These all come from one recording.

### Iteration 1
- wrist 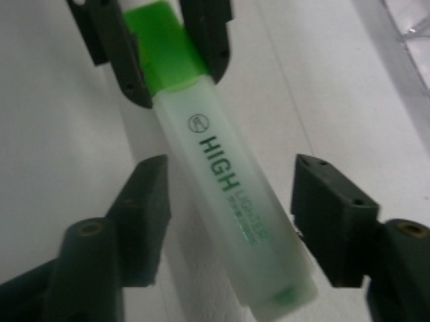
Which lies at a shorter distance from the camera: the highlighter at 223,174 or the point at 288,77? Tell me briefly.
The highlighter at 223,174, it seems.
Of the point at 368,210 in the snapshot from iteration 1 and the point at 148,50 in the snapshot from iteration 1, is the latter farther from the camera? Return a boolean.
true
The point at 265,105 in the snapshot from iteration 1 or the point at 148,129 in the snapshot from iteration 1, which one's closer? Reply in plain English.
The point at 148,129 in the snapshot from iteration 1, by the look of it.

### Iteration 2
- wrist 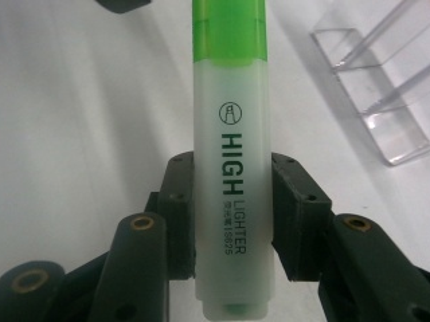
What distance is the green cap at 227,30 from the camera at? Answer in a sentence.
It's 7.6 cm away.

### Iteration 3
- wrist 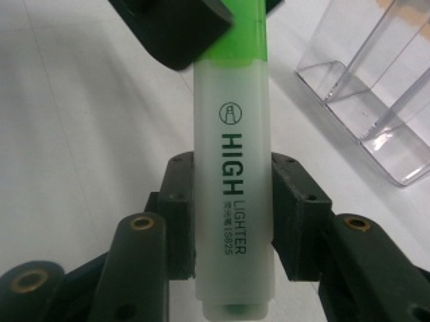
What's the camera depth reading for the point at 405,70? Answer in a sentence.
Its depth is about 18.4 cm.
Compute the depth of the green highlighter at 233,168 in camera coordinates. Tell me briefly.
Estimated at 7.9 cm.
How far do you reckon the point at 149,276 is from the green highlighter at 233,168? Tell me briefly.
approx 3.6 cm
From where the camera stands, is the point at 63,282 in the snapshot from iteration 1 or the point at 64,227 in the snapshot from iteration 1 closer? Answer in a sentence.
The point at 63,282 in the snapshot from iteration 1 is closer.
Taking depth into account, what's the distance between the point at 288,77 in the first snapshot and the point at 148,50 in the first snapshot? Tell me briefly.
Looks like 8.8 cm.
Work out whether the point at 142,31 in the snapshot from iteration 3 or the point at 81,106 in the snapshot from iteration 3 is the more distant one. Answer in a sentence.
It would be the point at 81,106 in the snapshot from iteration 3.
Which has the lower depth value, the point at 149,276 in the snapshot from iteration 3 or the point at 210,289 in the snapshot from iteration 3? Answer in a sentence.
I'd say the point at 149,276 in the snapshot from iteration 3.
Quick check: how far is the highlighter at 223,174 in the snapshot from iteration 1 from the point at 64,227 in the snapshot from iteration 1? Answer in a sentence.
The distance is about 7.2 cm.
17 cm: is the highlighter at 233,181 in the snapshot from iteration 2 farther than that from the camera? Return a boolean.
false
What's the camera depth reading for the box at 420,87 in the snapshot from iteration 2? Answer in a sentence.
The camera is 18.3 cm from the box at 420,87 in the snapshot from iteration 2.
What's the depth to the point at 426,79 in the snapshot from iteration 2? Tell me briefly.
Roughly 17.7 cm from the viewpoint.
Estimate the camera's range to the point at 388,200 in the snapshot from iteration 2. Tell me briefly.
20.0 cm.
